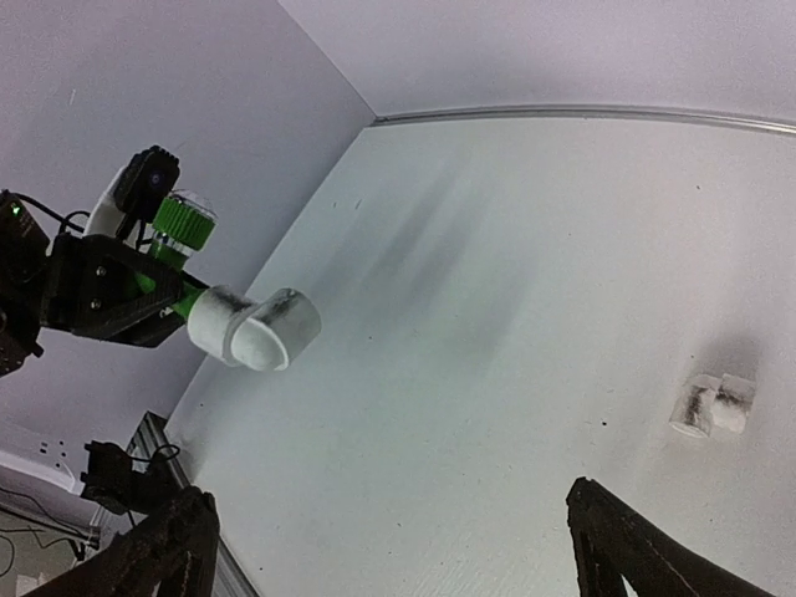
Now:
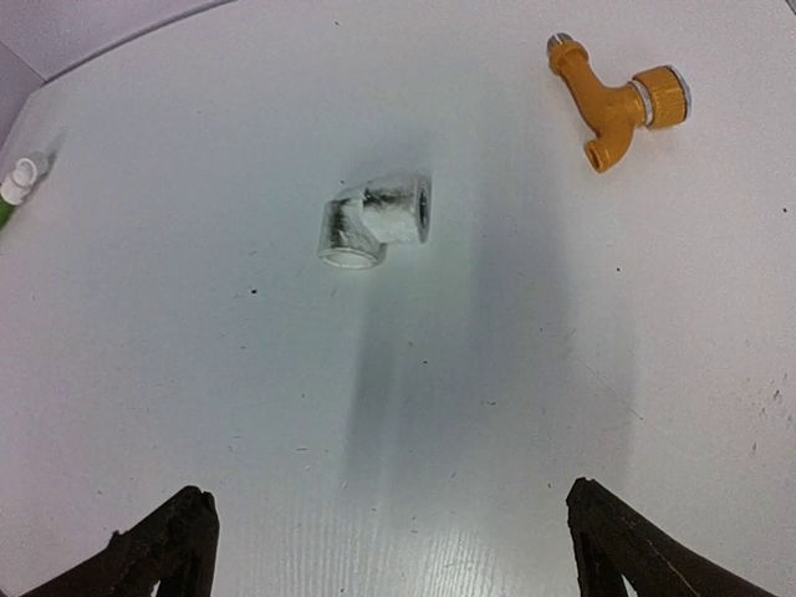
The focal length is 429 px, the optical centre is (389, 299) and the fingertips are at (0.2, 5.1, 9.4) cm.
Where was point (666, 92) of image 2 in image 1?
out of view
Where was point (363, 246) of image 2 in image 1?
[706, 428]
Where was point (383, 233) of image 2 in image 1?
[721, 421]
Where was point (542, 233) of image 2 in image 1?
out of view
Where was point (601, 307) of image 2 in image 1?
out of view
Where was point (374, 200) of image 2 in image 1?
[724, 397]
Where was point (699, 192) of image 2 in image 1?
out of view
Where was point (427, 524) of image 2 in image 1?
out of view
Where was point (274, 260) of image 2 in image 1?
[626, 404]
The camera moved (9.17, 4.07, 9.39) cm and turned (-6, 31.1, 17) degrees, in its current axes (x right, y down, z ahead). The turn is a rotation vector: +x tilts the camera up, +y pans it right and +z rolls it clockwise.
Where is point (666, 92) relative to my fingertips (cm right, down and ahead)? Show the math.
Match in image 1: out of view, so can't triangulate
Depth by eye: about 19.8 cm
Right of the camera: about 16.5 cm
Down from the camera: about -12.3 cm
From the fingertips = (right, down, depth) - fingertips = (16.5, -12.3, 19.8) - (0.2, 5.1, 9.4) = (16.3, -17.4, 10.4) cm
Would closing now pinch that exact spot? no
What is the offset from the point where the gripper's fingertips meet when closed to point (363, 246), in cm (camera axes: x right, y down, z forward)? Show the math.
Match in image 1: (706, 428)
Lens distortion: too large to triangulate
Depth by eye: about 22.0 cm
Right of the camera = (x - centre x) * depth / focal length = (363 - 389) * 22.0 / 429 = -1.3 cm
Down from the camera = (y - centre y) * depth / focal length = (246 - 299) * 22.0 / 429 = -2.7 cm
From the fingertips = (right, down, depth) - fingertips = (-1.3, -2.7, 22.0) - (0.2, 5.1, 9.4) = (-1.5, -7.8, 12.6) cm
Would closing now pinch that exact spot? no
